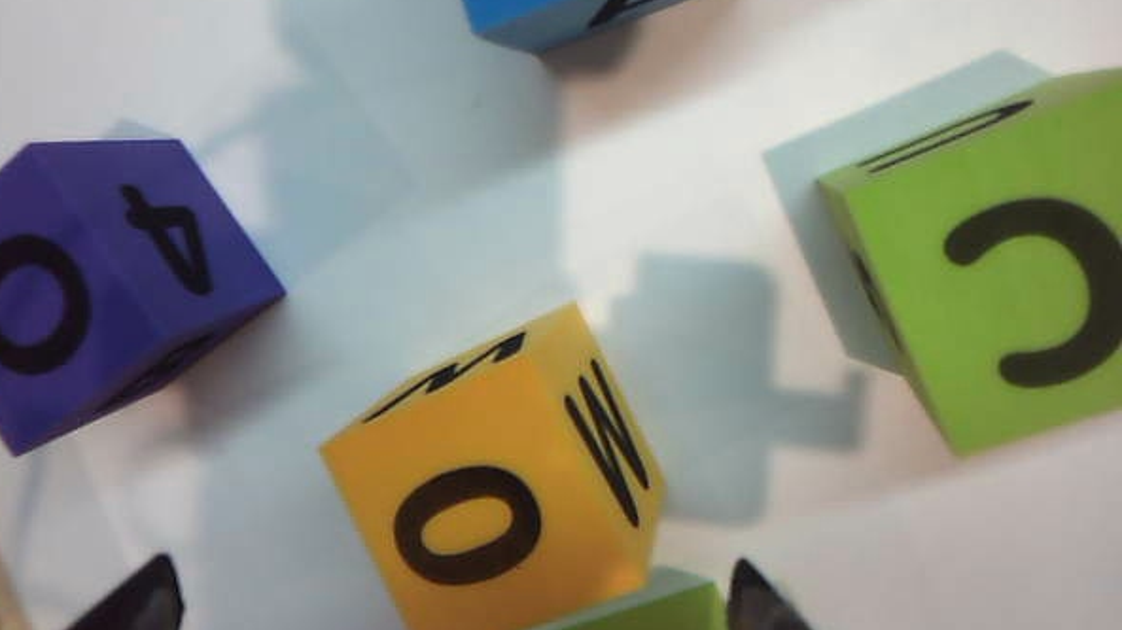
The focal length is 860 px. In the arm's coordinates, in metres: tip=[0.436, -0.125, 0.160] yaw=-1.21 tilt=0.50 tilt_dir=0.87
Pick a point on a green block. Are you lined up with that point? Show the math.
Green block: pixel (981, 226)
Spot straight below the gripper: (587, 411)
Offset right in the image ≈ 0.066 m
Offset up in the image ≈ 0.039 m
Image right, in the arm's axes = (cos(yaw), sin(yaw)) = (cos(-1.21), sin(-1.21)) = (0.353, -0.936)
Image up, in the arm's axes = (-sin(yaw), cos(yaw)) = (0.936, 0.353)
Move = offset right × image right + offset up × image up = 0.066 × (0.353, -0.936) + 0.039 × (0.936, 0.353) = (0.060, -0.048) m
New position = tip + move = (0.436, -0.125) + (0.060, -0.048) = (0.496, -0.173) m
Distance to move = √(0.060² + (-0.048)²) = 0.077 m
Lined up (within 0.02 m)? 0.077 ≥ 0.02, so no
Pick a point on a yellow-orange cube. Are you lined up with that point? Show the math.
Yellow-orange cube: pixel (502, 485)
Spot straight below the gripper: (587, 411)
Offset right in the image ≈ -0.015 m
Offset up in the image ≈ -0.014 m
Image right, in the arm's axes = (cos(yaw), sin(yaw)) = (cos(-1.21), sin(-1.21)) = (0.353, -0.936)
Image up, in the arm's axes = (-sin(yaw), cos(yaw)) = (0.936, 0.353)
Move = offset right × image right + offset up × image up = -0.015 × (0.353, -0.936) + (-0.014) × (0.936, 0.353) = (-0.018, 0.009) m
New position = tip + move = (0.436, -0.125) + (-0.018, 0.009) = (0.418, -0.116) m
Distance to move = √((-0.018)² + 0.009²) = 0.02012 m
Lined up (within 0.02 m)? 0.02012 ≥ 0.02, so no
